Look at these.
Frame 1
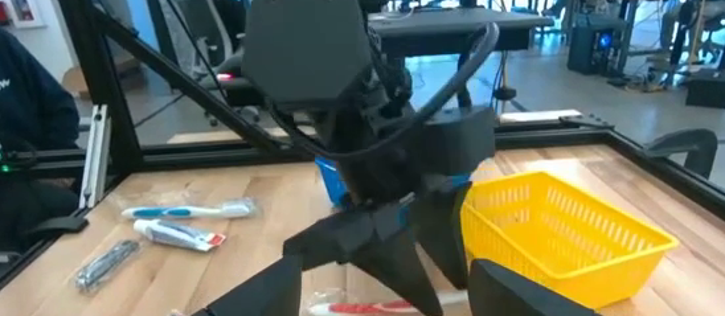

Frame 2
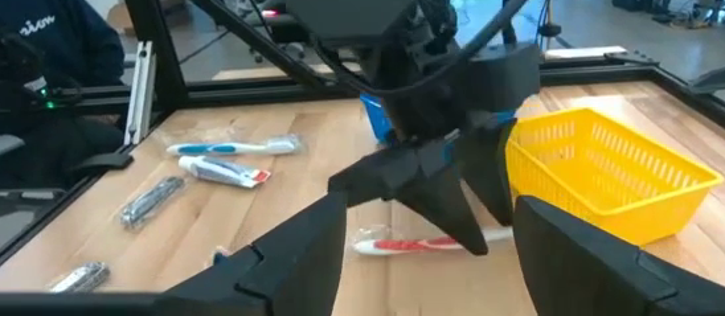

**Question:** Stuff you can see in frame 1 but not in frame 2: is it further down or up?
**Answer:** up

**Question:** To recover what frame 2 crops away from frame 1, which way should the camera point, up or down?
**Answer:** up

